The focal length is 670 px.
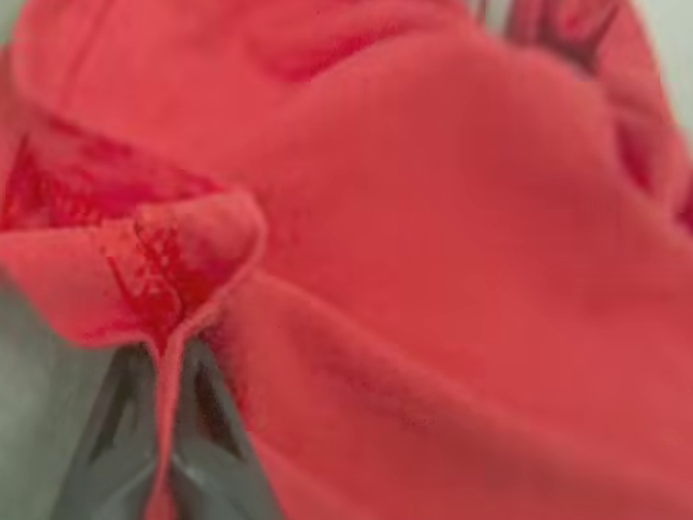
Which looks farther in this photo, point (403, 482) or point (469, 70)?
point (469, 70)

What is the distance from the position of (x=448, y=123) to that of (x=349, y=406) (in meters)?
0.076

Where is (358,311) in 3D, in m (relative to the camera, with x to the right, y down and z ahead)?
(0.003, 0.012, 0.160)

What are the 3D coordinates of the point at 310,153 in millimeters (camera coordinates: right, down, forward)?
(-8, -24, 156)

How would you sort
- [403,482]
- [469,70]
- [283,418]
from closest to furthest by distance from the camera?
[283,418] < [403,482] < [469,70]

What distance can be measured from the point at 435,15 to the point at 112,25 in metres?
0.090

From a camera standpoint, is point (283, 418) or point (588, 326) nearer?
point (283, 418)

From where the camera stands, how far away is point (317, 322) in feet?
0.451

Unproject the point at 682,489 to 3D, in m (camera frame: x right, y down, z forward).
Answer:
(0.093, 0.066, 0.213)

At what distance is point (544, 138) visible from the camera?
19.5cm

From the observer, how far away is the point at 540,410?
191 millimetres

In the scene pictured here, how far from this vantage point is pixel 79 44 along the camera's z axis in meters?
0.137

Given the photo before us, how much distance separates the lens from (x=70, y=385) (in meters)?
0.102

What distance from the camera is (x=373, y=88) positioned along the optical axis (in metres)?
0.166

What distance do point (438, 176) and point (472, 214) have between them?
16 millimetres

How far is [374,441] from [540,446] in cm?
4.8

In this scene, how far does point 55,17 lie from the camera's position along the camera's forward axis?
0.134 m

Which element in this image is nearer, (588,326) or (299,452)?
(299,452)

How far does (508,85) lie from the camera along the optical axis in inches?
7.32

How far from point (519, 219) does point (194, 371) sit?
128 millimetres

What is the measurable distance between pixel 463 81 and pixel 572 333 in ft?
0.272

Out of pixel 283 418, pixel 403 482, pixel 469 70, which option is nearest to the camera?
pixel 283 418

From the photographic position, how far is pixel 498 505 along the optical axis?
16.2 cm
